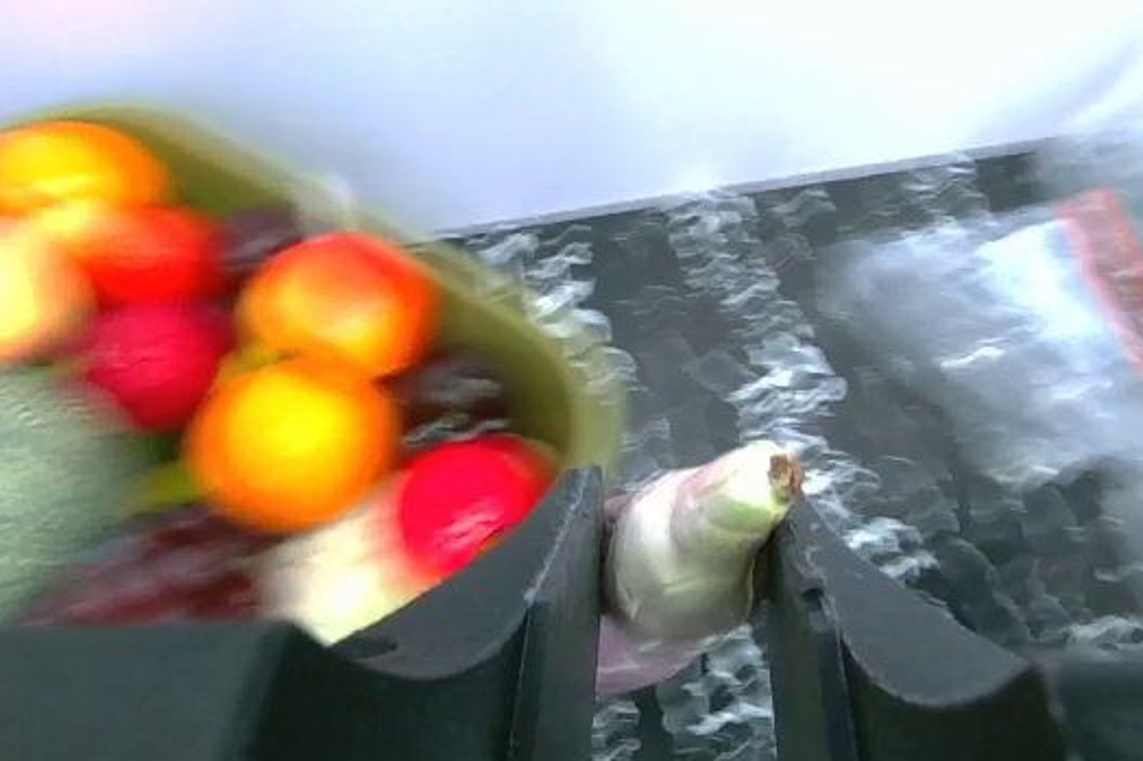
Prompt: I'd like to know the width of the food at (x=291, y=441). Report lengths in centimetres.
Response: 9.2 centimetres

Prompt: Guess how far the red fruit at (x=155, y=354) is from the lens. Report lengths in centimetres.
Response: 39.1 centimetres

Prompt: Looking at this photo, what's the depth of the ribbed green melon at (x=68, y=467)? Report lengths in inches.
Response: 13.1 inches

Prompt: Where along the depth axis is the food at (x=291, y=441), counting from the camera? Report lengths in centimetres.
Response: 36.9 centimetres

